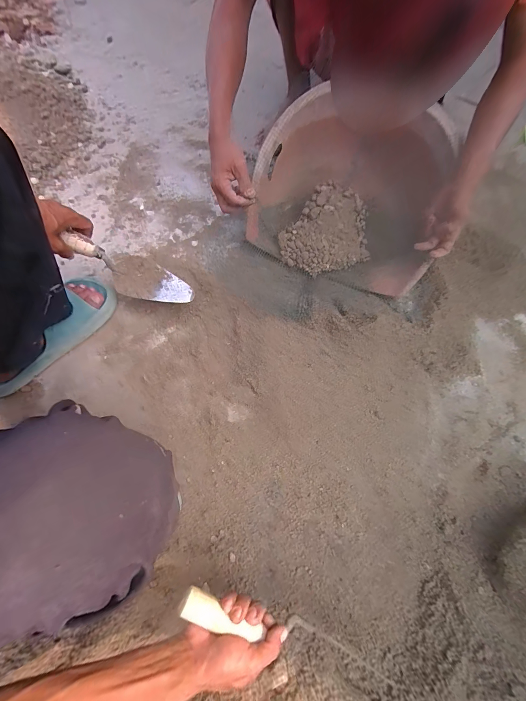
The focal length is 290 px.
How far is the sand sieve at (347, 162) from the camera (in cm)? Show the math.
Edges: (435, 104), (387, 297)
True size ≈ 43.6 cm
Apparent size = √((435 − 387)² + (297 − 104)²) = 199 px
Distance = focal length × true size / apparent size = 290 × 43.6 / 199 = 63.5 cm
